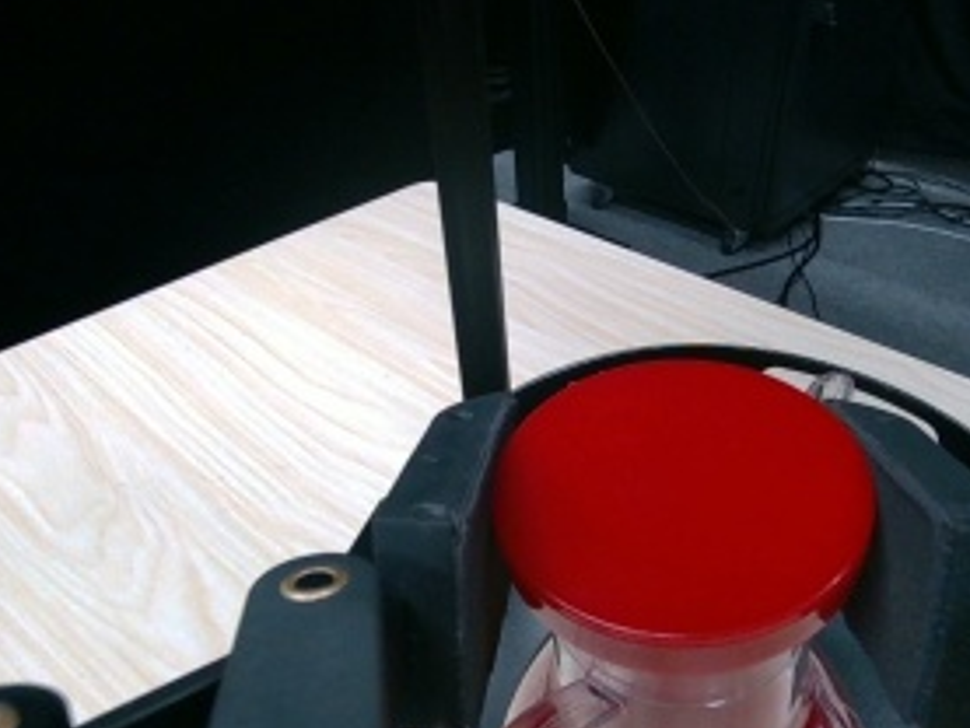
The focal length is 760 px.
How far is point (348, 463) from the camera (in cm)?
36.7
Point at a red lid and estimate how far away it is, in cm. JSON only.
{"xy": [688, 502], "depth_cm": 8.0}
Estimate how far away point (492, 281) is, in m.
0.294
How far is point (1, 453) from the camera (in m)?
0.372
